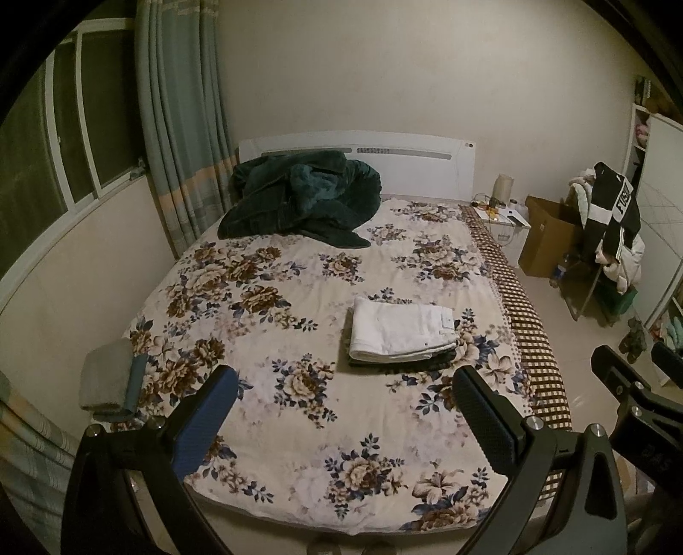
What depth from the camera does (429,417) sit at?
60.0 centimetres

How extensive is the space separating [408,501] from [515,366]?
51.5 cm

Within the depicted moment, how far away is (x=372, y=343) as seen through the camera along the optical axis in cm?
67.7

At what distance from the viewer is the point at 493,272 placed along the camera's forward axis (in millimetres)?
1050

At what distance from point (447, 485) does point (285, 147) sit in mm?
2021

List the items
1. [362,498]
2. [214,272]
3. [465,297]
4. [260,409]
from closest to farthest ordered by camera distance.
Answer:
[362,498] < [260,409] < [465,297] < [214,272]

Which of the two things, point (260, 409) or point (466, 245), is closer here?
point (260, 409)

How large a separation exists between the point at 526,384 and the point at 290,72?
6.918 feet

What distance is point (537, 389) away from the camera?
0.606 meters

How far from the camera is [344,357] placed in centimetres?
75.4

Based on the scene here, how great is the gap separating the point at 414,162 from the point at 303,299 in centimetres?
130.0

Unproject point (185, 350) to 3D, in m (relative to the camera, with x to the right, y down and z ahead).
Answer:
(-0.541, 0.202, 0.765)

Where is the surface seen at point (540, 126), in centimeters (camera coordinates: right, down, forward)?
(150.4, -126.4, 127.5)

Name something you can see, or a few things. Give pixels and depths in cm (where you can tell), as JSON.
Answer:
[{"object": "folded grey towel", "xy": [106, 376]}, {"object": "dark green blanket", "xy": [299, 201], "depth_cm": 120.1}, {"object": "floral bedspread", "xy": [299, 299], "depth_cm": 94.0}, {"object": "folded dark garment", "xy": [439, 362], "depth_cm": 70.5}]

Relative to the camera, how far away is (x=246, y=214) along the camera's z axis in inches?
50.45

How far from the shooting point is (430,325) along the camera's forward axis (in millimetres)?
711

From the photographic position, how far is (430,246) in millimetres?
1204

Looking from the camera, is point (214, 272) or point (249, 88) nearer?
point (214, 272)
